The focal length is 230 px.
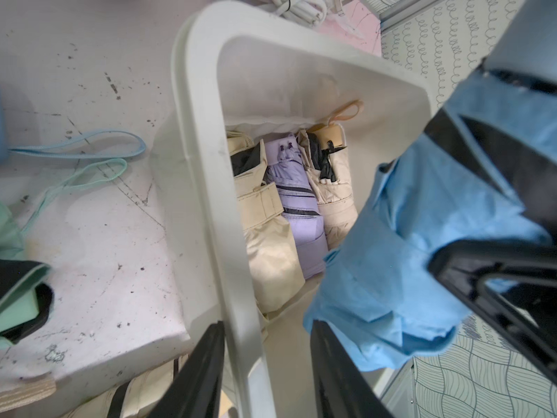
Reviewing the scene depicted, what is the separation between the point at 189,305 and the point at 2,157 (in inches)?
6.02

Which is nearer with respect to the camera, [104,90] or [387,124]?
[104,90]

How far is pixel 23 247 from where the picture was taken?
11.6 cm

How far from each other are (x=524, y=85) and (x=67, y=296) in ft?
0.86

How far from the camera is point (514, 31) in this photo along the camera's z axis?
79mm

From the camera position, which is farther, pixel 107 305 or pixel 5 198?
pixel 107 305

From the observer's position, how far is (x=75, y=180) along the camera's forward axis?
0.16m

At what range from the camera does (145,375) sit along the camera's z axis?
0.18 meters

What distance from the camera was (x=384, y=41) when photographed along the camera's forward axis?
0.60 m

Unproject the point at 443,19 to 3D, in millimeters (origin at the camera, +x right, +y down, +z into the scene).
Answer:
(353, -381, 509)

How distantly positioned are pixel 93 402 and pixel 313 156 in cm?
28.3

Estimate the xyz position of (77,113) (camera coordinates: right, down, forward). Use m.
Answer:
(-0.148, -0.065, 0.164)

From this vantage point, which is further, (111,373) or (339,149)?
(339,149)

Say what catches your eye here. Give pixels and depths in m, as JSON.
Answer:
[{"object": "lilac umbrella", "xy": [295, 202], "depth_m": 0.267}]

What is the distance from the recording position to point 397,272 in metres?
0.11

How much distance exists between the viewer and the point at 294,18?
12.04 inches

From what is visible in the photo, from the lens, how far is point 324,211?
30.7 cm

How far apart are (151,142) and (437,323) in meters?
0.23
